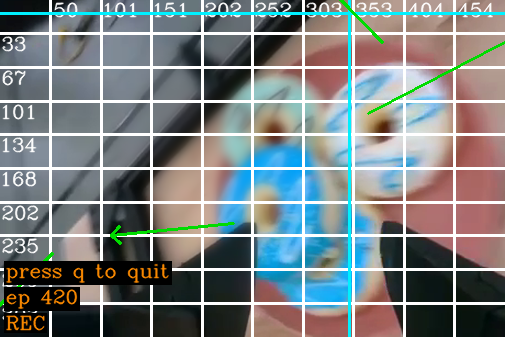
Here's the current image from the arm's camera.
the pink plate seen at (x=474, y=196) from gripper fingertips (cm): 12.8
